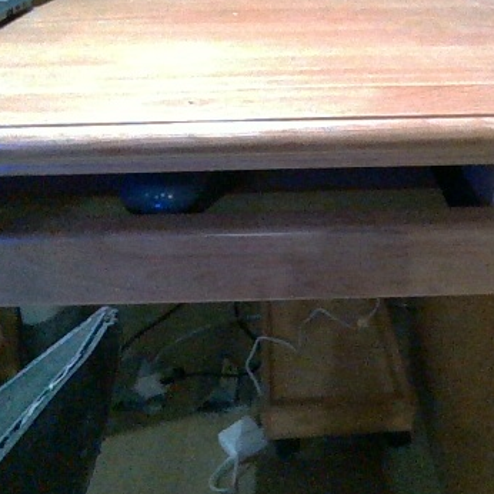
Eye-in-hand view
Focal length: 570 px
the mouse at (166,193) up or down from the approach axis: Down.
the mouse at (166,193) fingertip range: 0.22 m.
